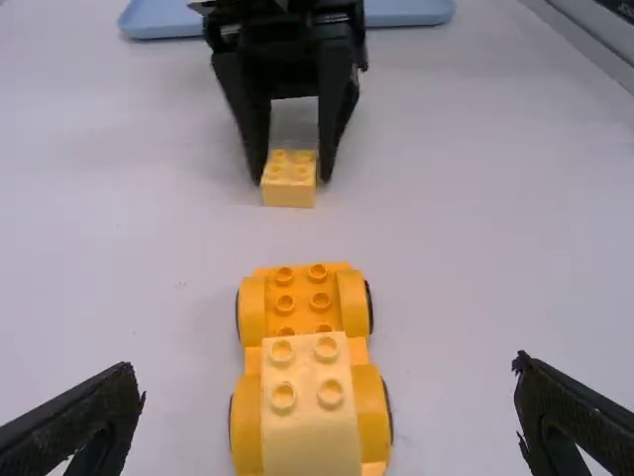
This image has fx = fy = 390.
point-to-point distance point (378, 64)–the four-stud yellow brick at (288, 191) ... 21 centimetres
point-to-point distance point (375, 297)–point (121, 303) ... 13 centimetres
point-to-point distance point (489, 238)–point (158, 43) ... 40 centimetres
